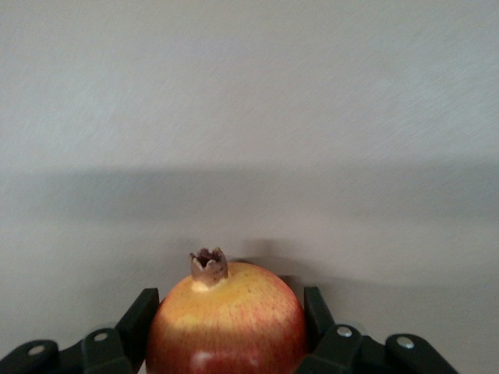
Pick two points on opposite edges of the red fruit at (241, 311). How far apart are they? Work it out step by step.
Real span ≈ 6.2 cm
Edge pixels: (157, 311), (302, 311)
Apparent span = 302 − 157 = 145 px
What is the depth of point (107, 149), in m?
0.17
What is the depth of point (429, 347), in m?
0.10
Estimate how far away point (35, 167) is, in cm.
17.3
